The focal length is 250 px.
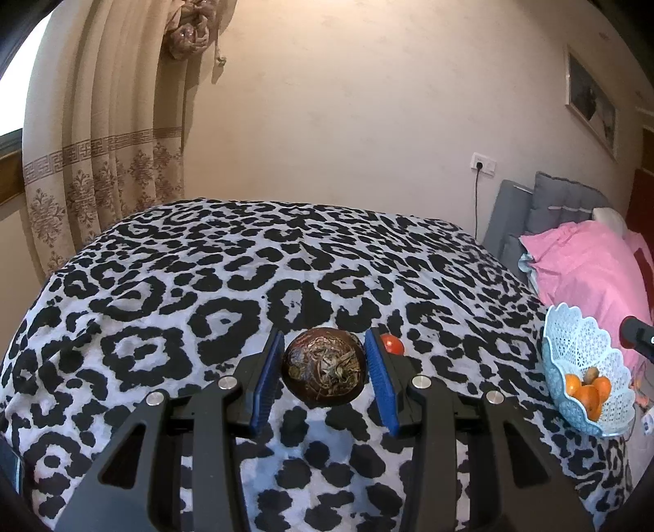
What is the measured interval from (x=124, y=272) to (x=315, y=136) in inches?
39.40

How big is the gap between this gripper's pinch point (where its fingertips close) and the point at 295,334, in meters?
0.100

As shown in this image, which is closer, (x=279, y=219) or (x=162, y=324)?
(x=162, y=324)

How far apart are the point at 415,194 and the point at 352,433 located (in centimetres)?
120.4

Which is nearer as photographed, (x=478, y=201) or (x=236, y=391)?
(x=236, y=391)

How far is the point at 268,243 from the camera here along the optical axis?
13.77 inches

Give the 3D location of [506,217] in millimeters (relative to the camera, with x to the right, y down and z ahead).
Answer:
(1019, -296, 1115)

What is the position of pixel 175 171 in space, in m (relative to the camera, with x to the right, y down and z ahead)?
(-0.709, -0.471, 0.984)

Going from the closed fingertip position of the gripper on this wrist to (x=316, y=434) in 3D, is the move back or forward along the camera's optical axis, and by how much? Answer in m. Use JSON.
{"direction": "forward", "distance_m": 0.019}

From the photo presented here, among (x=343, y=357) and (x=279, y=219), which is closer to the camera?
(x=343, y=357)

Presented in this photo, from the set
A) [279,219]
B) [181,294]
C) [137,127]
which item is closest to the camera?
[181,294]

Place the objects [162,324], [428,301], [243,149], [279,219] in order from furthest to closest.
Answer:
[243,149], [279,219], [428,301], [162,324]

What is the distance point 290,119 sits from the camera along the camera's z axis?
0.964 metres

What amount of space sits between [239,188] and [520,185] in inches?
61.35

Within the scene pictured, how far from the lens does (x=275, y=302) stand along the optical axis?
252mm

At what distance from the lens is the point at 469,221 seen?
1.237 meters

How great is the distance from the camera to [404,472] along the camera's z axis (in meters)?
0.126

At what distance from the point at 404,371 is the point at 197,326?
0.193 metres

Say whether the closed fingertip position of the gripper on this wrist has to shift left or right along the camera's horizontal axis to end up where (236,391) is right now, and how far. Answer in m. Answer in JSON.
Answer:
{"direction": "left", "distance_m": 0.028}

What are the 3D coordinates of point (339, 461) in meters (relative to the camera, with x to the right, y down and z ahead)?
(0.011, 0.128, 0.133)

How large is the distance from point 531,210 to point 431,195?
641 millimetres

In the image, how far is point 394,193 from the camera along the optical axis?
1.158m

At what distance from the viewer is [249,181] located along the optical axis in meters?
1.099

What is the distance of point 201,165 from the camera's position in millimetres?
1038

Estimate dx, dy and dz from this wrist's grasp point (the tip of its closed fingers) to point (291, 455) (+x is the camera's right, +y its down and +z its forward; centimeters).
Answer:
(-2.2, 8.8, 0.2)

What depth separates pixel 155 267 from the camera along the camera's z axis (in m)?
0.260

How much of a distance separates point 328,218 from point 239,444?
0.386 meters
